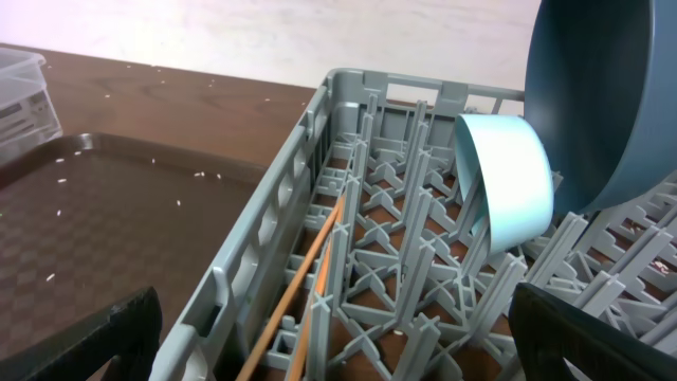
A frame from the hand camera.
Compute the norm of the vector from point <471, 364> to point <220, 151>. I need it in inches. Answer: 14.0
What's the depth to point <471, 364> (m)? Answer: 0.233
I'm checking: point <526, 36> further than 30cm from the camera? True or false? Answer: True
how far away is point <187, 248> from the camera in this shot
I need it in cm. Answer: 30.2
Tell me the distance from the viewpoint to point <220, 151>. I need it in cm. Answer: 43.5
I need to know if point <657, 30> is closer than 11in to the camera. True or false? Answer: True
